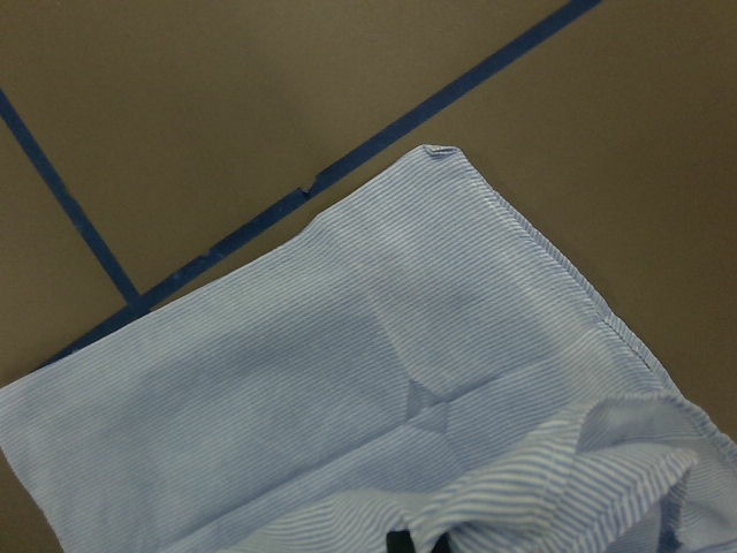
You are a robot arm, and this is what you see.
pixel (312, 126) depth value: 311 millimetres
sensor-to-pixel (668, 460) distance: 188 millimetres
est. distance pixel (468, 393) to pixel (248, 95): 218 millimetres
